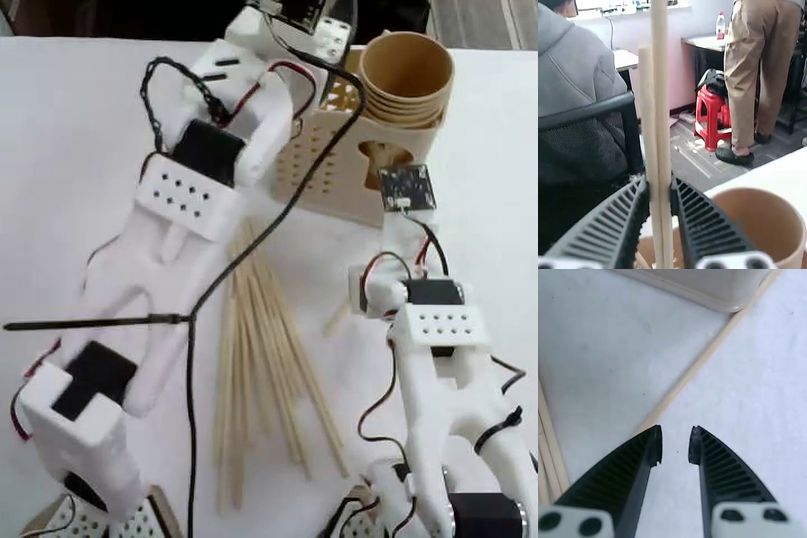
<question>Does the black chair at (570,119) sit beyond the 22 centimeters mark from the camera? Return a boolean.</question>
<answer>true</answer>
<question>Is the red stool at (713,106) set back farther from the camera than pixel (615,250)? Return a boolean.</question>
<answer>true</answer>
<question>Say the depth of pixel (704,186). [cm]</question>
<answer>154.1 centimeters</answer>
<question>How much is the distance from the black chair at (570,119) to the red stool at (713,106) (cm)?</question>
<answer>142.5 centimeters</answer>
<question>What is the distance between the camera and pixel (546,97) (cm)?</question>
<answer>58.2 centimeters</answer>
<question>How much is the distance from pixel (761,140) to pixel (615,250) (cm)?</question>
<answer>197.0 centimeters</answer>
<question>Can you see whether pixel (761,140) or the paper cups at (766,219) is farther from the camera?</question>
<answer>pixel (761,140)</answer>
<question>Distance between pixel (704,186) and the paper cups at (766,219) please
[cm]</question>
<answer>134.4 centimeters</answer>
